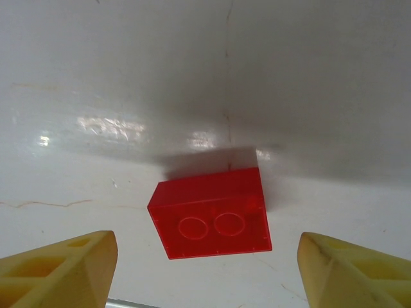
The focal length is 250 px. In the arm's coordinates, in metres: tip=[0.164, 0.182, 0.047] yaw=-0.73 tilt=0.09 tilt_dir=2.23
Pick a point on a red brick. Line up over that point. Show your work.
Red brick: pixel (212, 221)
Going straight down, the gripper lands at: (210, 221)
Error right in the picture ≈ 0.000 m
Error up in the picture ≈ 0.000 m
Picture right, in the arm's axes = (cos(yaw), sin(yaw)) = (cos(-0.73), sin(-0.73)) = (0.745, -0.667)
Picture up, in the arm's axes = (-sin(yaw), cos(yaw)) = (0.667, 0.745)
Move = error right × picture right + error up × picture up = 0.000 × (0.745, -0.667) + 0.000 × (0.667, 0.745) = (0.000, 0.000) m
New position = tip + move = (0.164, 0.182) + (0.000, 0.000) = (0.164, 0.182) m
Length of the move = √(0.000² + 0.000²) = 0.000 m
Lined up before the move (within 0.02 m)? 0.000 < 0.02, so yes
